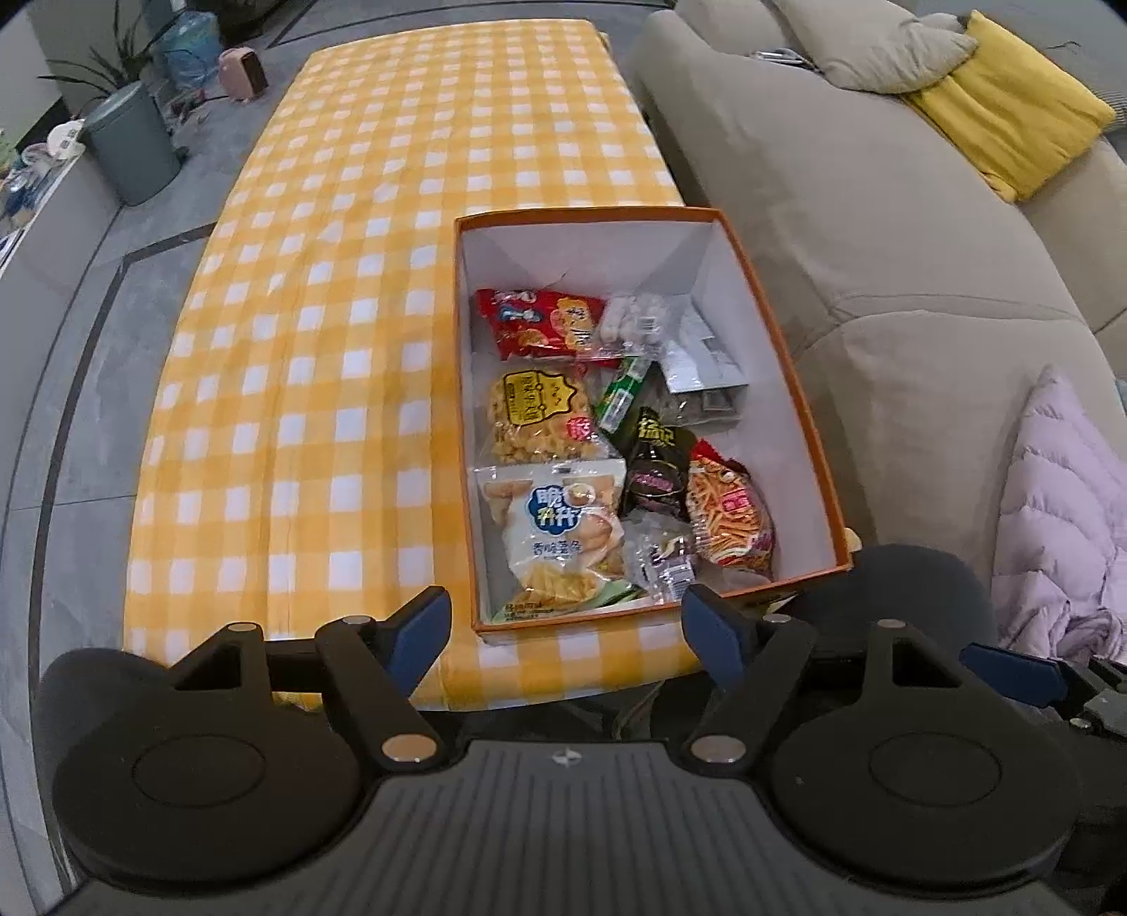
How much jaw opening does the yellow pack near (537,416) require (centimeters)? 7.8 cm.
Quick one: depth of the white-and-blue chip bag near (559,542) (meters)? 0.353 m.
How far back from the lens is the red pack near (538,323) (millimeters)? 417 mm.
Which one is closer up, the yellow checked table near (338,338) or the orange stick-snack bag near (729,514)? The orange stick-snack bag.
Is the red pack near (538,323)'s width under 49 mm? No.
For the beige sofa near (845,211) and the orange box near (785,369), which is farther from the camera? The beige sofa.
